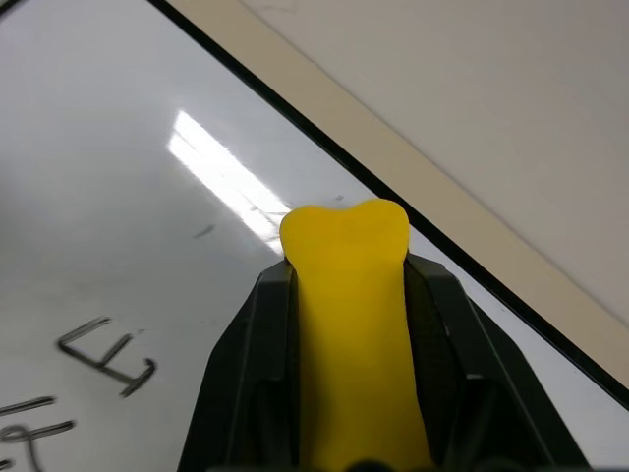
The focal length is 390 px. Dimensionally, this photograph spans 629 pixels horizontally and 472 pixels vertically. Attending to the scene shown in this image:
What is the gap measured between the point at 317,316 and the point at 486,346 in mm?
36

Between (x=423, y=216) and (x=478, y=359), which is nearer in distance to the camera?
(x=478, y=359)

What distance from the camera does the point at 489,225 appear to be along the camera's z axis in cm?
11.2

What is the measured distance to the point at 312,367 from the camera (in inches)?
3.32

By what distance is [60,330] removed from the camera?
102 millimetres

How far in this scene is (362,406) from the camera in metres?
0.08

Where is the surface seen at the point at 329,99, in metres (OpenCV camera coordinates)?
(0.006, -0.041, 0.118)

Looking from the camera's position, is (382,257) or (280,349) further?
(382,257)

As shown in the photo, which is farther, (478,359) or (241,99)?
(241,99)

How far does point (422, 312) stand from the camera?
78mm

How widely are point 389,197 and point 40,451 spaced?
0.11 meters

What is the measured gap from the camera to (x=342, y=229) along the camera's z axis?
0.10 meters

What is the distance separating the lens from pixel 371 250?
94 millimetres

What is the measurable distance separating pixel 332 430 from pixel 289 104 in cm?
8.8

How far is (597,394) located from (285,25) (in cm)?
13.9

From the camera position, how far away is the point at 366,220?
99 millimetres

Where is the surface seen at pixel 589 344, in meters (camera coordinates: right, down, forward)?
(0.076, 0.030, 0.105)
